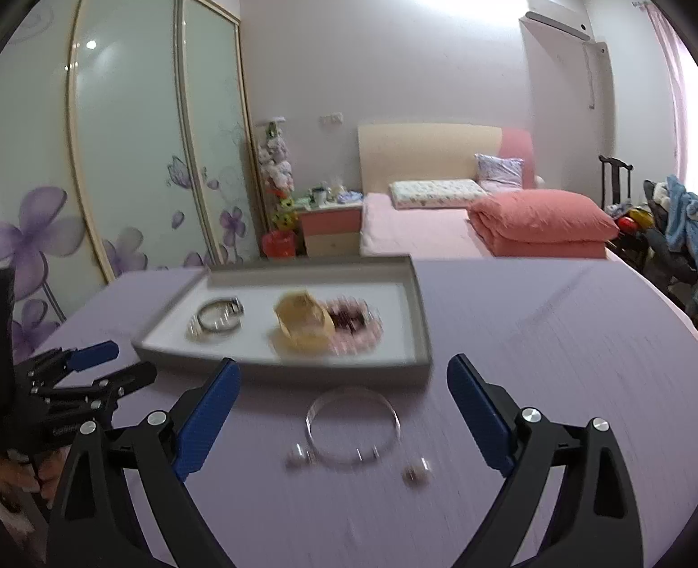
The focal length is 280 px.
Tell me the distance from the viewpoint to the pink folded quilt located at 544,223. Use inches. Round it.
37 in.

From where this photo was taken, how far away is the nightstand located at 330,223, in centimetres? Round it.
200 cm.

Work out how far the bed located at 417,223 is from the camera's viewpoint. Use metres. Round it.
1.51 m.

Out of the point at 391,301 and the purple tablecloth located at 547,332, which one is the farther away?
The point at 391,301.

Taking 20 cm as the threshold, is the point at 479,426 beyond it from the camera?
No.

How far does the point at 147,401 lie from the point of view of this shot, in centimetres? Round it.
22 cm.

